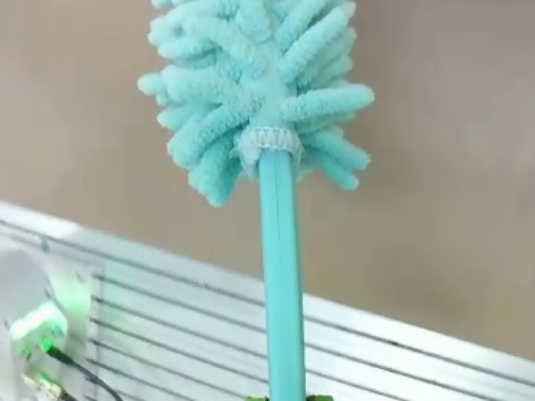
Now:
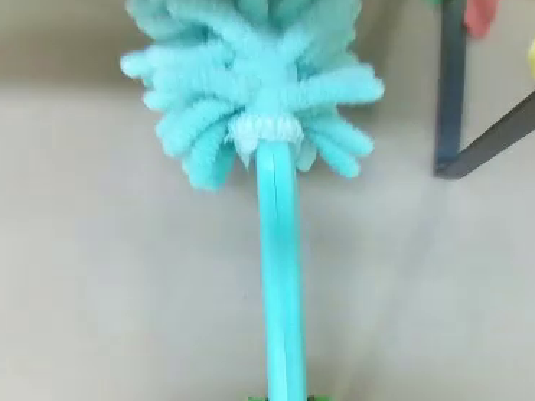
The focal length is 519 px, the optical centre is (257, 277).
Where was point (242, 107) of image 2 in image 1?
moved
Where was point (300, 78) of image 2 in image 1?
moved
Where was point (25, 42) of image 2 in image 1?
out of view
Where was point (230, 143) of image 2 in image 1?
moved
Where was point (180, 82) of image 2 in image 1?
moved
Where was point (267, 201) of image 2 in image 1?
moved
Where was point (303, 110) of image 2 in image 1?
moved
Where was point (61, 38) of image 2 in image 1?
out of view
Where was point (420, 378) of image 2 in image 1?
out of view
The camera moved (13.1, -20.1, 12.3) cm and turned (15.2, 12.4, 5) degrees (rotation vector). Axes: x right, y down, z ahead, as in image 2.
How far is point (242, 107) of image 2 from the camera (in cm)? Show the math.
Same point in image 1: it moved, so can't triangulate
Depth by eye ≈ 12.6 cm
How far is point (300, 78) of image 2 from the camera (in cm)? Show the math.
Same point in image 1: it moved, so can't triangulate
Depth by eye ≈ 12.8 cm
